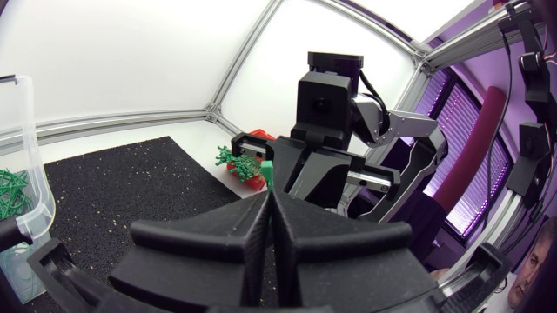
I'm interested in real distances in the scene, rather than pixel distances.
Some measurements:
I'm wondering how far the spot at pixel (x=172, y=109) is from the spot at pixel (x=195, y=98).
about 12.4 cm
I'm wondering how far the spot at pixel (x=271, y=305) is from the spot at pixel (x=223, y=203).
about 26.8 cm
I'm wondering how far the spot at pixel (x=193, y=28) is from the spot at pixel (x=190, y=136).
about 38.2 cm
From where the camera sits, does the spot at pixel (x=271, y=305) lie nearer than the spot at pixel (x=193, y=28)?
yes
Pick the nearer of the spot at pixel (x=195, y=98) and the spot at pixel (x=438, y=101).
the spot at pixel (x=195, y=98)
